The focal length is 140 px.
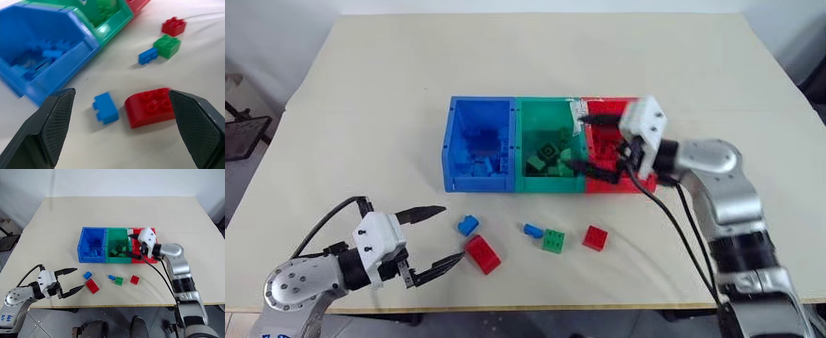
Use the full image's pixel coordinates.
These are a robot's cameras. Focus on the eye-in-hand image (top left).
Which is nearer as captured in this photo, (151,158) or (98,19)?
(151,158)

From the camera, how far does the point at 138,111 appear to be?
0.144 metres

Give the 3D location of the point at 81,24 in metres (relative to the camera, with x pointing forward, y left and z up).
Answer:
(0.198, 0.045, 0.086)

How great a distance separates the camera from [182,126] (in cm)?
8.5

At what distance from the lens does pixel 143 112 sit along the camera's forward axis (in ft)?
0.465

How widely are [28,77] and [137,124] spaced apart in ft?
0.530

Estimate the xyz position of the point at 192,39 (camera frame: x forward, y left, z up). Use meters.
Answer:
(0.239, -0.140, 0.079)

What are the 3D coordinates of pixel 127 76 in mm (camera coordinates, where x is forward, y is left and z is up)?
(202, -21, 13)

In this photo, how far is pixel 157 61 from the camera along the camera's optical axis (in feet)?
0.704

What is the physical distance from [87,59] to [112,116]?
9.1 centimetres

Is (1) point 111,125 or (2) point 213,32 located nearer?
(1) point 111,125

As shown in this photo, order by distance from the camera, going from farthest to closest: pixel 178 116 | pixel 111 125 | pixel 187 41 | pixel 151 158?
pixel 187 41 > pixel 111 125 > pixel 151 158 > pixel 178 116

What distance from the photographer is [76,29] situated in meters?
0.201

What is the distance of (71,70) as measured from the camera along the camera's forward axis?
0.587ft

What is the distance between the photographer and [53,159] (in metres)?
0.067

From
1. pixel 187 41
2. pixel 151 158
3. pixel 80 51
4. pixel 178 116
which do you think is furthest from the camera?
pixel 187 41

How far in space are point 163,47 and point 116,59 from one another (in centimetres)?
7.6

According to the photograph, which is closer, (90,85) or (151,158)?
(151,158)

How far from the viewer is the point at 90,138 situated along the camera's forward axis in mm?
144

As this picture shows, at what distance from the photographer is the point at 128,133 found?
14.2 cm

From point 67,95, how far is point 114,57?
160 mm

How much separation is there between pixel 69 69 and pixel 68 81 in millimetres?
37

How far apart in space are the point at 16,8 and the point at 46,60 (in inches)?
3.86
